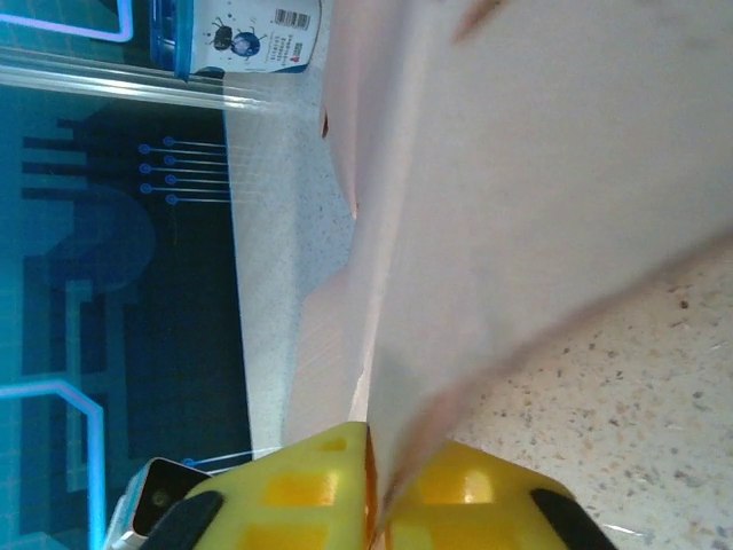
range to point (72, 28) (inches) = 26.4
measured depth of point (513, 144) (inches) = 5.7
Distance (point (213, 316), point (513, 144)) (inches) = 26.8
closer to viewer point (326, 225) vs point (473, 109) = point (473, 109)
